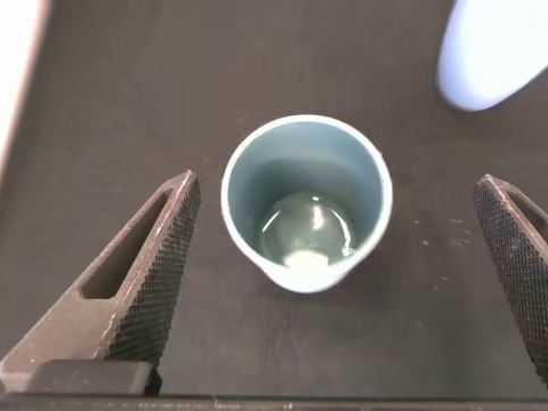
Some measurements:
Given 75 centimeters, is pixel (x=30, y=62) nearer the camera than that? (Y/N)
Y
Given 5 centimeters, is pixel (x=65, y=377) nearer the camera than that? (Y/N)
N
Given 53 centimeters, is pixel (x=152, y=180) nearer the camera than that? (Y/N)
Y
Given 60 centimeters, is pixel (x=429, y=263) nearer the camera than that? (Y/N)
Y
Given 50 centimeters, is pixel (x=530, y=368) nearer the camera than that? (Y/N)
Y
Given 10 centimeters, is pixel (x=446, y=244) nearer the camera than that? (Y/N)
N
